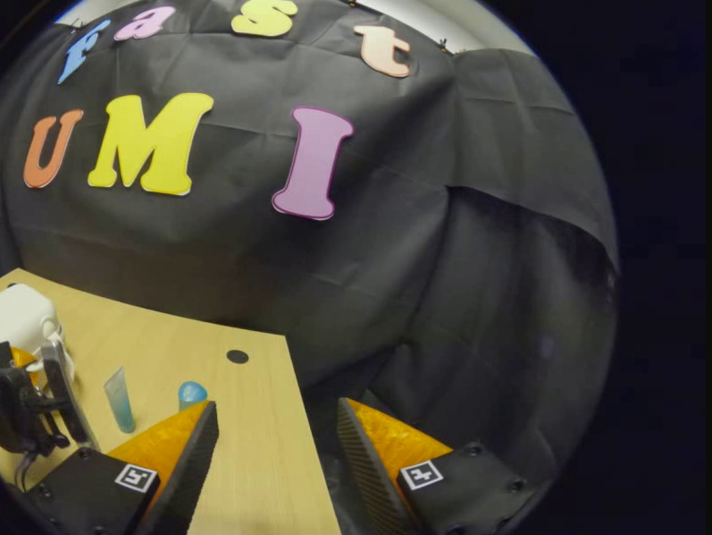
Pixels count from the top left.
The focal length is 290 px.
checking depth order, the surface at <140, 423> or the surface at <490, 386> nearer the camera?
The surface at <140, 423>.
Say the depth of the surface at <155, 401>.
371 millimeters.
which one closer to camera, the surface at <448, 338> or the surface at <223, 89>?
The surface at <223, 89>.
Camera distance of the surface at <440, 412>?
721 millimeters.
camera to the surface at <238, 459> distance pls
333 millimeters.
